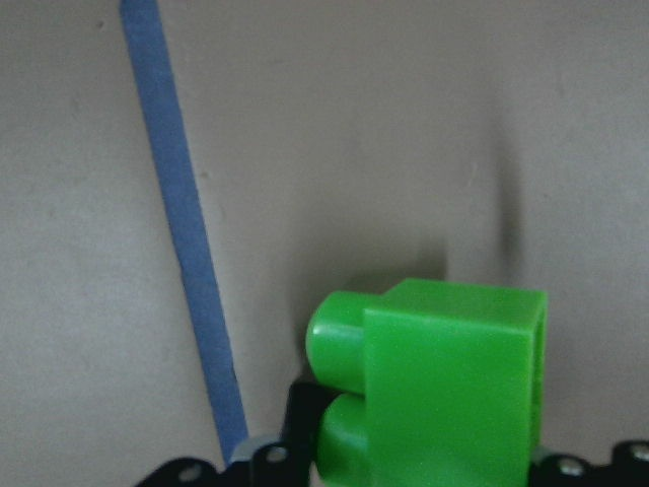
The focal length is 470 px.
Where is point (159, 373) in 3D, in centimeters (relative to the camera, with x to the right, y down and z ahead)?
(-5.5, 4.3, 15.1)

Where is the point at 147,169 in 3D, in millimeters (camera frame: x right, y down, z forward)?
(-52, -20, 133)

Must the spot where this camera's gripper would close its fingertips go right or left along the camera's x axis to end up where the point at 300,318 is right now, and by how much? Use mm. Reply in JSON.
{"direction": "left", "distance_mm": 20}

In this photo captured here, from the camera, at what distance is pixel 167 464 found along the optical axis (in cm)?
10.4

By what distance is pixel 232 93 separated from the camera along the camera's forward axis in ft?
0.42

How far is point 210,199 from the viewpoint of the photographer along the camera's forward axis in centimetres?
13.6

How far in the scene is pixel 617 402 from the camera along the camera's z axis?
0.16m

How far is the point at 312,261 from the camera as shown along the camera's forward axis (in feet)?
0.46

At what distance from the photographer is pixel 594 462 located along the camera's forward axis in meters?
0.16

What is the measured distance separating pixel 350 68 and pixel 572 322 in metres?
0.10

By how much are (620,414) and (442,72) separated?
128 millimetres

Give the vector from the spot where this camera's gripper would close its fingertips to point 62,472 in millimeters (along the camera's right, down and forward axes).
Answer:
(-103, 20, 1)

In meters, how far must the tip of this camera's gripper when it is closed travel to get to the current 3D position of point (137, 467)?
0.08

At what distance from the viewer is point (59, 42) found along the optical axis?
124 mm

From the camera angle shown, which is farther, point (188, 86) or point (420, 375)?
point (188, 86)

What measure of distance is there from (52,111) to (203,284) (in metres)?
0.06

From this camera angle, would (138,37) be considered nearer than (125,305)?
Yes

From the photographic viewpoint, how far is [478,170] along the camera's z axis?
13.5 cm

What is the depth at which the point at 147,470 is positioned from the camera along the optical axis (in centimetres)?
16.1

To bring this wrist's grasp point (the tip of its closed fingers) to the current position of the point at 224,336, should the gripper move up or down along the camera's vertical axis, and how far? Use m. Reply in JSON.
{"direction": "up", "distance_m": 0.030}

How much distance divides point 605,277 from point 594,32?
7.1 centimetres

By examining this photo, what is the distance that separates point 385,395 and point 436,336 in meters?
0.02

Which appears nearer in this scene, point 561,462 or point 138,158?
point 561,462

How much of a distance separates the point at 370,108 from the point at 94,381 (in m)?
0.12

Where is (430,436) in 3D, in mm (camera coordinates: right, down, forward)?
(23, 45, 108)
